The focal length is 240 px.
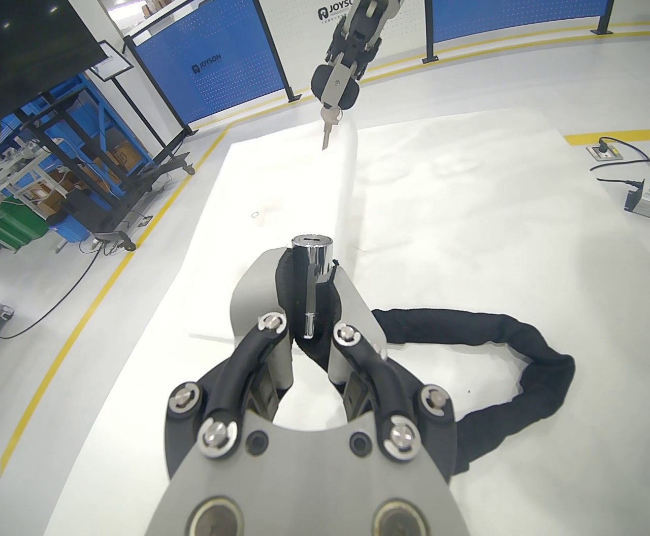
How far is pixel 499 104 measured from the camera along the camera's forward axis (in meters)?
1.444

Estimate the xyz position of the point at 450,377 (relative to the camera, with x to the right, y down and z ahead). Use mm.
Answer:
(121, 92, 206)

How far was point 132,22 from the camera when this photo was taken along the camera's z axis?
2.278m

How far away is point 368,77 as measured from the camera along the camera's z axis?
7.648 feet

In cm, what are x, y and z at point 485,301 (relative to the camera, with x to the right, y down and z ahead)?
(17.4, 2.9, 23.6)

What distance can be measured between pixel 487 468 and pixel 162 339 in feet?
1.237

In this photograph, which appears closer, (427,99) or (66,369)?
(66,369)

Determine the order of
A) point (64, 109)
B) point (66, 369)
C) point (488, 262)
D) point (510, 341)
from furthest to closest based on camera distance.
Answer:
point (64, 109) > point (66, 369) > point (488, 262) > point (510, 341)

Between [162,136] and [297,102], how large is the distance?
5.377ft

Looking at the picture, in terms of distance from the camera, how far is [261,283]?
10.2 centimetres

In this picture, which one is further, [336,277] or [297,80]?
[297,80]

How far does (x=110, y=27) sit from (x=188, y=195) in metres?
2.125

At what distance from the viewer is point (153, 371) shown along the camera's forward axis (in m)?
0.302

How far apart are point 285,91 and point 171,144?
148.8 centimetres

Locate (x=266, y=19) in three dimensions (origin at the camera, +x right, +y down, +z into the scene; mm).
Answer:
(-406, -2323, 2076)

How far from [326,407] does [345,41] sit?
1.198 feet

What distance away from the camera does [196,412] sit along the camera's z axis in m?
0.067

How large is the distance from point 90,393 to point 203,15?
10.419 ft

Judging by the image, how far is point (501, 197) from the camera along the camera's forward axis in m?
0.308

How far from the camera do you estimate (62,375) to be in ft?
3.978

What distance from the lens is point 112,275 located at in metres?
1.630

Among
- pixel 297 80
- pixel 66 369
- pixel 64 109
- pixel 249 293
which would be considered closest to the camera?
pixel 249 293

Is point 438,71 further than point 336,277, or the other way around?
point 438,71
